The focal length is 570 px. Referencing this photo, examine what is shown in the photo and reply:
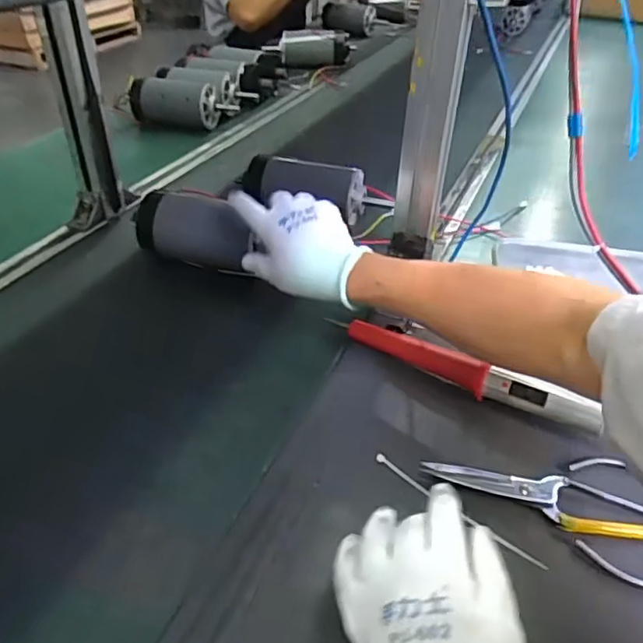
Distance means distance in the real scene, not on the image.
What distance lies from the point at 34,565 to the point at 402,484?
27.7cm

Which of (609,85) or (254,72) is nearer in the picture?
(254,72)

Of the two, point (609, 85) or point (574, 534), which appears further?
point (609, 85)

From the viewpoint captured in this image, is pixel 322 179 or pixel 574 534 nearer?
pixel 574 534

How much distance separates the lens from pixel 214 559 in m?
0.40

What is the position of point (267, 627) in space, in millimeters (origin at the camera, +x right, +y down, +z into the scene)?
(-35, 200, 370)

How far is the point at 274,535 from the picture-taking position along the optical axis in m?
0.42

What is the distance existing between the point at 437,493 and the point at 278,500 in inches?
5.15

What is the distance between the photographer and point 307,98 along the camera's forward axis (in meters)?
1.22

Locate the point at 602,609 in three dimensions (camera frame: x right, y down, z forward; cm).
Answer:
(19.2, 19.6, 38.6)

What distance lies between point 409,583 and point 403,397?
0.23 metres

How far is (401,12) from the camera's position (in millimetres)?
1809

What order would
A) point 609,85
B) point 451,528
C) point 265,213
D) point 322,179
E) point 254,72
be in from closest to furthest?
point 451,528 < point 265,213 < point 322,179 < point 254,72 < point 609,85

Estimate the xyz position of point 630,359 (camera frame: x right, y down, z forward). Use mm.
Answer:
(170, 21, 312)

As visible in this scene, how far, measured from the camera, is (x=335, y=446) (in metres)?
0.48

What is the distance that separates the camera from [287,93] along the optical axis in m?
1.24

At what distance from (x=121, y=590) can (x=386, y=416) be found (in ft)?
0.82

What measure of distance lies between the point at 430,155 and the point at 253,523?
1.372ft

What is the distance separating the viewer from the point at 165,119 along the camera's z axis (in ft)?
3.50

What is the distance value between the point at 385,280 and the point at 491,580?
0.821ft

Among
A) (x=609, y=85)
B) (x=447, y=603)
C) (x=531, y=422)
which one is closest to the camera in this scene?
(x=447, y=603)

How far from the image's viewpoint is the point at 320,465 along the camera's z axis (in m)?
0.47

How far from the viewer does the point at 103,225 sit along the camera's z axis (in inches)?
30.54
